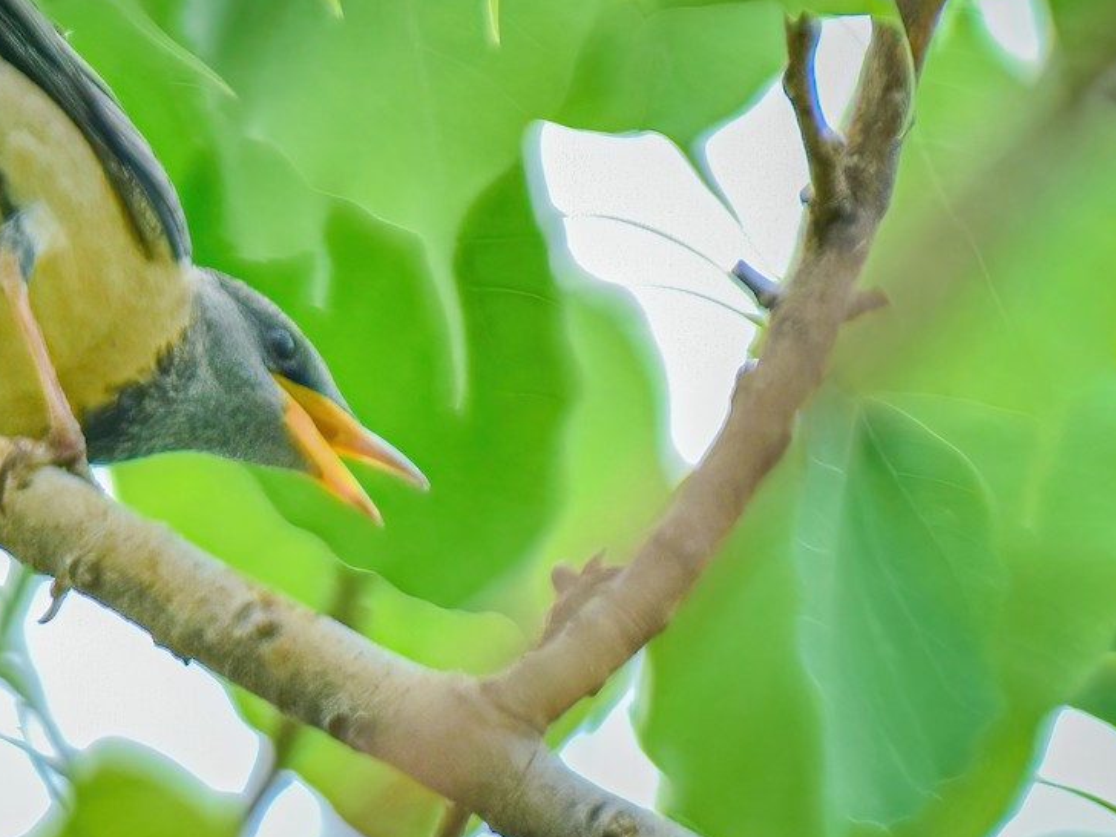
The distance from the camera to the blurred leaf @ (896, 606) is 56.4 cm.
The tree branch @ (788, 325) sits 51.4 cm from the camera.
